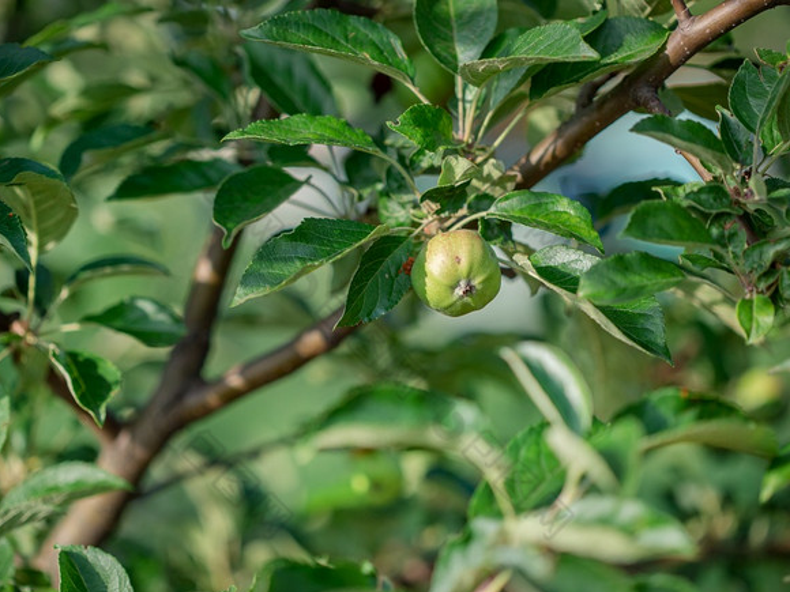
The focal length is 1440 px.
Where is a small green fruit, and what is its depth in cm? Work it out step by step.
Pixel: (456, 272)
Edge pixels: (412, 281), (499, 264)
Size in pixels = sqrt((499 - 412)^2 + (281 - 264)^2) = 89 px
True size ≈ 4.0 cm
Depth = focal length * true size / size in pixels = 1440 * 4.0 / 89 = 64.7 cm
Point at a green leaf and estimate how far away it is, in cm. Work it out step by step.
Pixel: (609, 531)
Edge pixels: (516, 525), (691, 539)
Size in pixels = sqrt((691 - 516)^2 + (539 - 525)^2) = 176 px
True size ≈ 7.4 cm
Depth = focal length * true size / size in pixels = 1440 * 7.4 / 176 = 60.5 cm
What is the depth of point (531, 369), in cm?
73.3
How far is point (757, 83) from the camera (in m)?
0.63
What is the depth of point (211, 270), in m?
0.86
